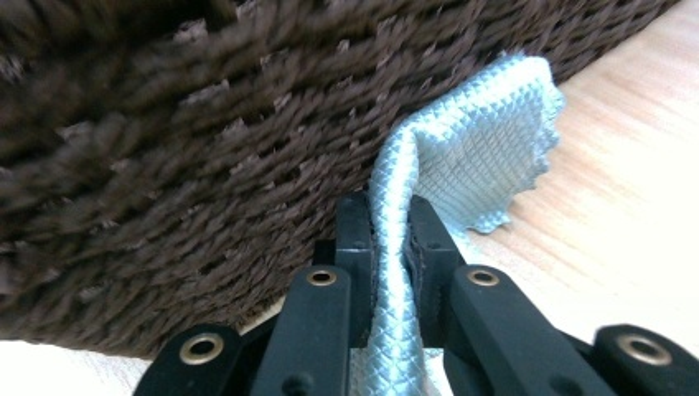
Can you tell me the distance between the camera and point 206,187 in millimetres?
87

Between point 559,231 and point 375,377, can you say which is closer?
point 375,377

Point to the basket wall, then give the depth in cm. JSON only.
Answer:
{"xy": [205, 124], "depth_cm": 7.5}

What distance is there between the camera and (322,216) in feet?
0.391

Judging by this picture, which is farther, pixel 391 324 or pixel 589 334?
pixel 589 334

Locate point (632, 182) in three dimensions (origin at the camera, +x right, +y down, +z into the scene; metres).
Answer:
(0.122, -0.007, 0.152)

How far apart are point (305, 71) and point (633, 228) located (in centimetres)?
14.3

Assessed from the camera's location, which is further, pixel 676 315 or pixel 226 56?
pixel 676 315

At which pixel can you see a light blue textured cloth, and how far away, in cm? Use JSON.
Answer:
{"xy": [485, 155], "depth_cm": 11.1}

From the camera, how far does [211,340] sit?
0.194ft

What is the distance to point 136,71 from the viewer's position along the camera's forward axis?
6.0 cm

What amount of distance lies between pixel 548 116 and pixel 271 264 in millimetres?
105

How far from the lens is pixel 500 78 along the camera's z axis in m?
0.100

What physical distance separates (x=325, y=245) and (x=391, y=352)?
0.100ft

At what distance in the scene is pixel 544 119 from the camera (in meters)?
0.113

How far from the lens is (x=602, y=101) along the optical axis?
0.177m

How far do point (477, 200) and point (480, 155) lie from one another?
24 mm

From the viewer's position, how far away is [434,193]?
115 millimetres

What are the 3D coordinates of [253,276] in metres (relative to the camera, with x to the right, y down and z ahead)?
(-0.033, 0.027, 0.126)
